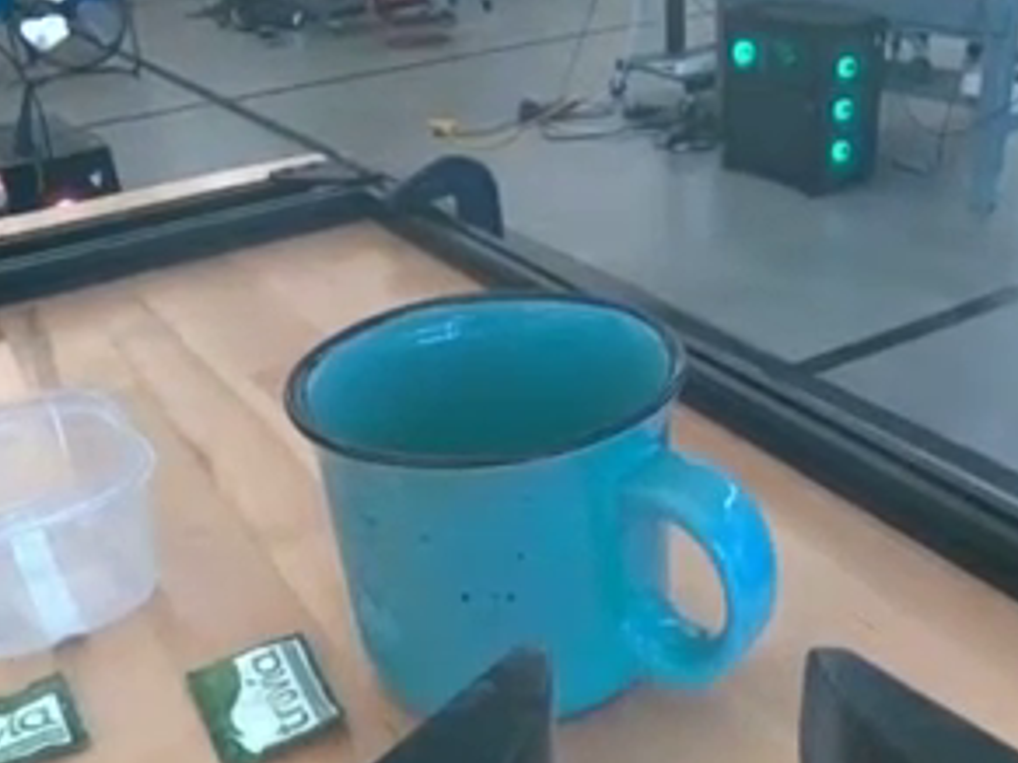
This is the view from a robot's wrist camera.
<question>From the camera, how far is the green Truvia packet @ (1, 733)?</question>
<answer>34.3 centimeters</answer>
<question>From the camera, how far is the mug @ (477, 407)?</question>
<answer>37.4 centimeters</answer>
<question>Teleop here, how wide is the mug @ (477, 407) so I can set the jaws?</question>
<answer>10.0 centimeters</answer>
